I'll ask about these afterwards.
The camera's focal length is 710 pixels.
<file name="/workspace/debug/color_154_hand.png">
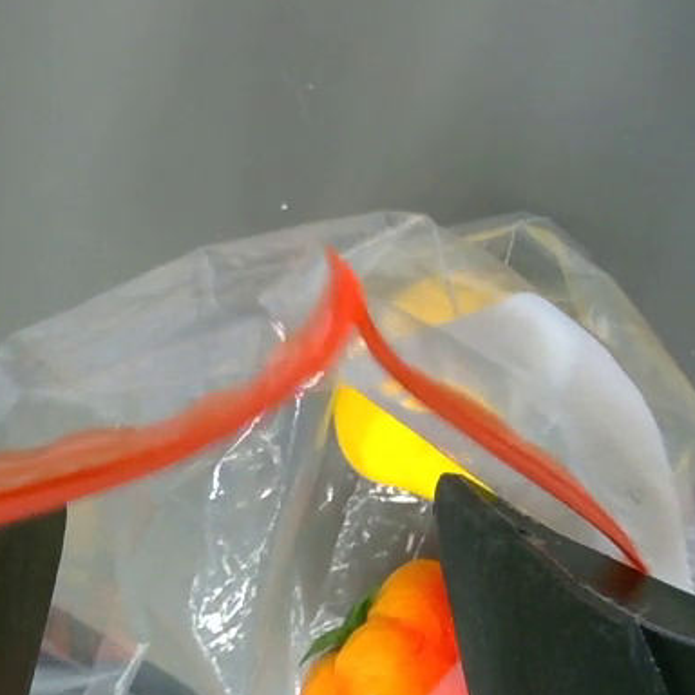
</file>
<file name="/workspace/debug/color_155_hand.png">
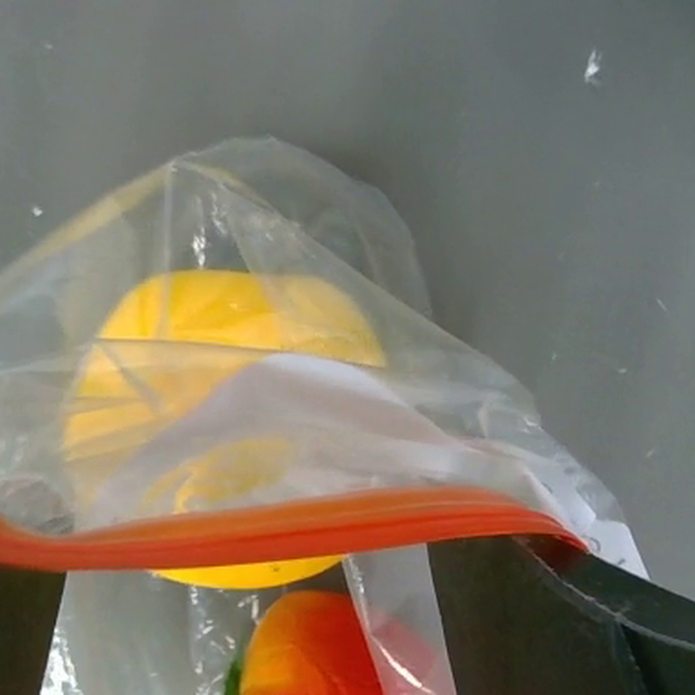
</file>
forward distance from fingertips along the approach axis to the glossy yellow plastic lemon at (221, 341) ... 4.2 centimetres
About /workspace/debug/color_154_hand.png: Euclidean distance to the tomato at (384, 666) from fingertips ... 13.0 centimetres
